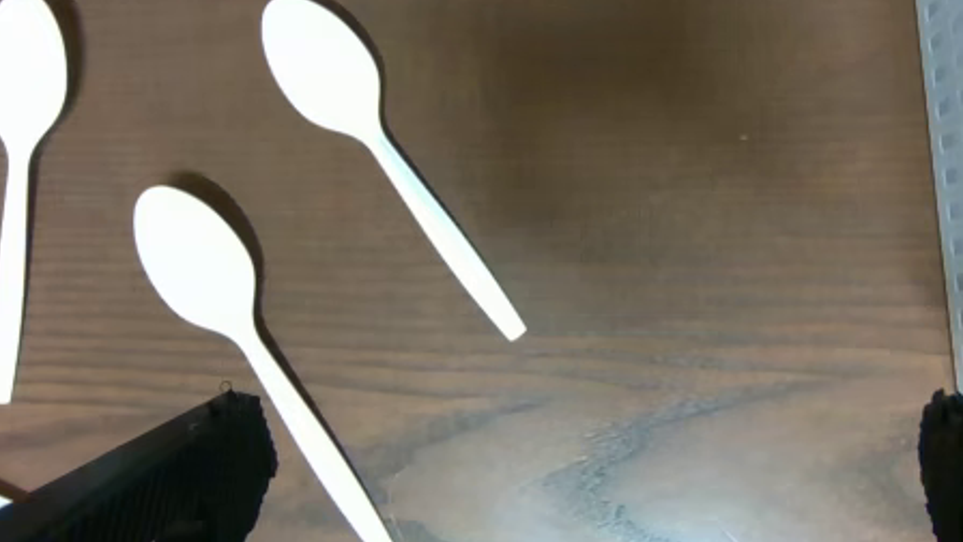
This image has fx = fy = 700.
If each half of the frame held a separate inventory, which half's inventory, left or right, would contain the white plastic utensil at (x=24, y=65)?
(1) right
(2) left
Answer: (2) left
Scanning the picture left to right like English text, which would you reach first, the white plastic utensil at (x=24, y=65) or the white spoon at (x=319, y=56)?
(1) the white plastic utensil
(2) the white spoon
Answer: (1) the white plastic utensil
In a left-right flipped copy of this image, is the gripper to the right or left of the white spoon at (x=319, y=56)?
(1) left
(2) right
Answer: (1) left
